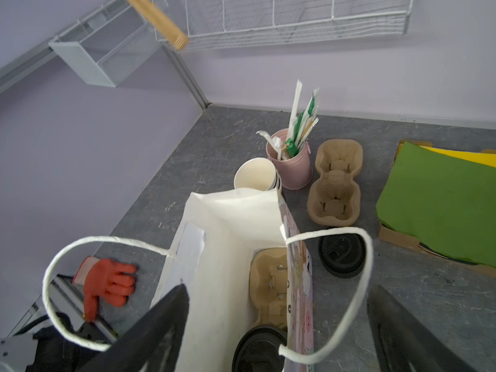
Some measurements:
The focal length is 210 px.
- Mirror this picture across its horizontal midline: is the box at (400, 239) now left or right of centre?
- Right
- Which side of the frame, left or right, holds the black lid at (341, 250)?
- Right
